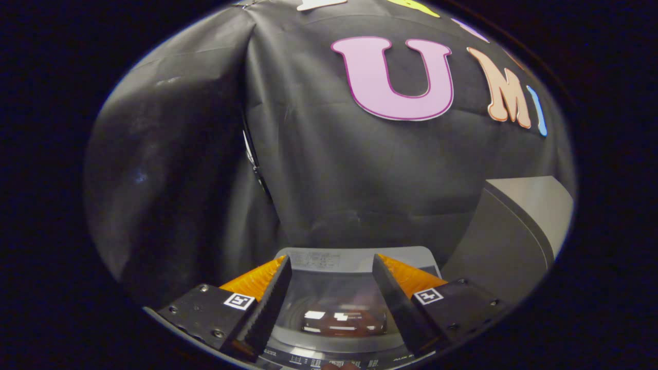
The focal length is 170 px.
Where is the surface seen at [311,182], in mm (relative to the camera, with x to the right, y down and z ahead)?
(-43, -20, 328)

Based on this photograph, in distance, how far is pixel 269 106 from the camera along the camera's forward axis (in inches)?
9.87

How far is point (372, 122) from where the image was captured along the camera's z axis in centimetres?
26.5

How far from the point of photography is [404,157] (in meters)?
0.29

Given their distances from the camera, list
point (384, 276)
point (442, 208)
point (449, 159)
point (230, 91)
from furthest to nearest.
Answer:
point (442, 208) > point (449, 159) > point (230, 91) > point (384, 276)

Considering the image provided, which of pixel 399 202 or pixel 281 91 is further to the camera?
pixel 399 202

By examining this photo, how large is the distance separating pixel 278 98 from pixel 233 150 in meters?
0.14

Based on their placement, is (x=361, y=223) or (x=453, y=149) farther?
(x=361, y=223)

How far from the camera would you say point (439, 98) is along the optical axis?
20.7cm

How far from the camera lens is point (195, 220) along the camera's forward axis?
0.23 metres

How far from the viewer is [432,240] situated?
13.91 inches

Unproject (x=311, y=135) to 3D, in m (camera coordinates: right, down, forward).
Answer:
(-0.040, -0.116, 0.288)

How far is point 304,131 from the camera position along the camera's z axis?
0.930 feet

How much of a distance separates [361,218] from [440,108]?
30.7 centimetres

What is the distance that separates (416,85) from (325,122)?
18.6 cm

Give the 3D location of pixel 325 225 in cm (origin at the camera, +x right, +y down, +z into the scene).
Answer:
(-1.8, 8.7, 36.9)

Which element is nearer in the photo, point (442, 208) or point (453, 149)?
point (453, 149)

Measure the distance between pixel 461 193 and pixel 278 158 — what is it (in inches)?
15.84

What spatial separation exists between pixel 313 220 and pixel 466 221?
385 millimetres

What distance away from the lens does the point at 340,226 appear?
37.0 cm

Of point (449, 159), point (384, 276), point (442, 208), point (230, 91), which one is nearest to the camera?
point (384, 276)

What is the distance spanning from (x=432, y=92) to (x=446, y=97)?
0.095 feet

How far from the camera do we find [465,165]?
10.62 inches
